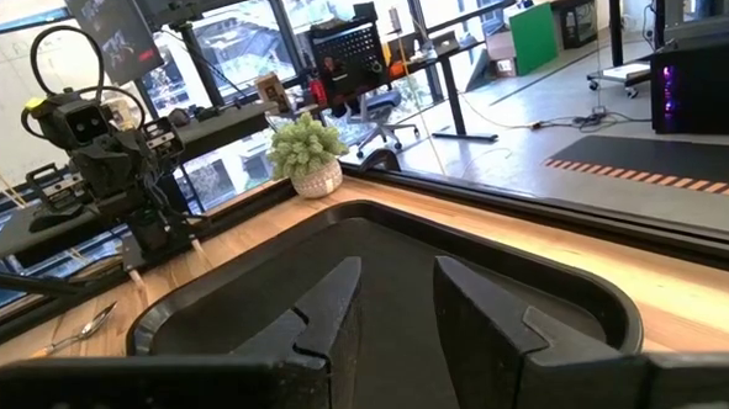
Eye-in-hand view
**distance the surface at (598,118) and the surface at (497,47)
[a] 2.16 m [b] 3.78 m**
a

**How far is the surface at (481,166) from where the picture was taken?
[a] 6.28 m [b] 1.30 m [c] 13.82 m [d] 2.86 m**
d

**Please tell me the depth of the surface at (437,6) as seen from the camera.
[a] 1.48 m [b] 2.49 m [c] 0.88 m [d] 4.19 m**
d

